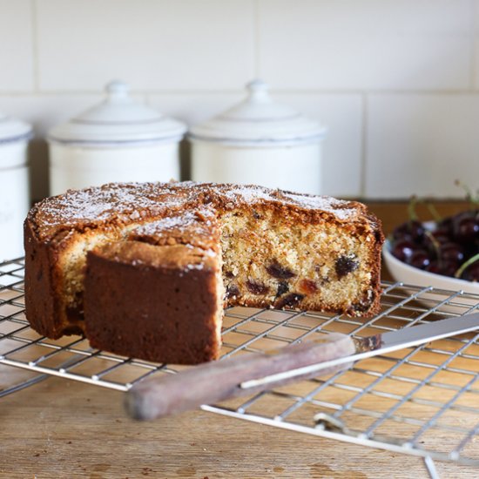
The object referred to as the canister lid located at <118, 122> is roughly 106 mm long.
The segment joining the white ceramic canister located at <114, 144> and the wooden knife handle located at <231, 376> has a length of 383 mm.
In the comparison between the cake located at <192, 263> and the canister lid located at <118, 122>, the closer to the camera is the cake.
